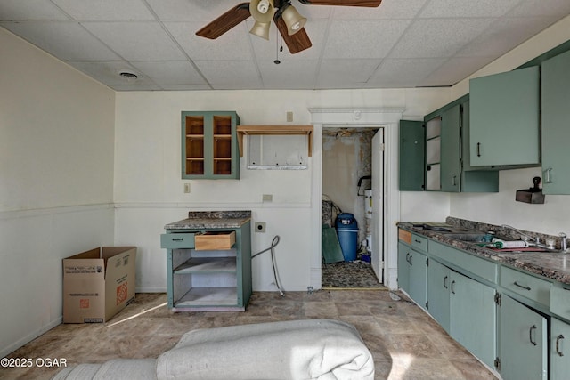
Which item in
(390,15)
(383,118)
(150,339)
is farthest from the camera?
(383,118)

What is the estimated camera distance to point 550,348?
51.7 inches

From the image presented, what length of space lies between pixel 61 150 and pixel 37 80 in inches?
24.2

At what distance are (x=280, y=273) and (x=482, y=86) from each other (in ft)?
8.78

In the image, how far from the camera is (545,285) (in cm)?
135

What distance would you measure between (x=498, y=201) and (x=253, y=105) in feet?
9.07

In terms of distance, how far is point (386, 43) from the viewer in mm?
2105

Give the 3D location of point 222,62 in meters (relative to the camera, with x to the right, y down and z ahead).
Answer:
(-0.61, -1.24, 2.44)

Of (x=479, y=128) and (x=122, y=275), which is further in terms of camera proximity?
(x=122, y=275)

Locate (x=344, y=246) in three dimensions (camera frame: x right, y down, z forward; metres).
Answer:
(1.04, 0.99, 4.39)

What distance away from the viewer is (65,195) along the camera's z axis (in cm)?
242

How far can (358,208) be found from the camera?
4.79 metres

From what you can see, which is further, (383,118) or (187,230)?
(383,118)

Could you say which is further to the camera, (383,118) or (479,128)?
(383,118)

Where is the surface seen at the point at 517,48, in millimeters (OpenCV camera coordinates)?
(2014, -1230, 2172)

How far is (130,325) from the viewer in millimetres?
2348

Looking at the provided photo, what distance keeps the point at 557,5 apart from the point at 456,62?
79 centimetres

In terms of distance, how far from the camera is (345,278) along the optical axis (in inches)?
137

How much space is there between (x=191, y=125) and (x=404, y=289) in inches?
125

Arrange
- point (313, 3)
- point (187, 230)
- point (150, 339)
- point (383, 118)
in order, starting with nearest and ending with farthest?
point (313, 3), point (150, 339), point (187, 230), point (383, 118)

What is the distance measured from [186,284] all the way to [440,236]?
2703mm

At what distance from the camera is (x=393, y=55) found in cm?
231

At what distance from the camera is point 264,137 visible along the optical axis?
3062 mm
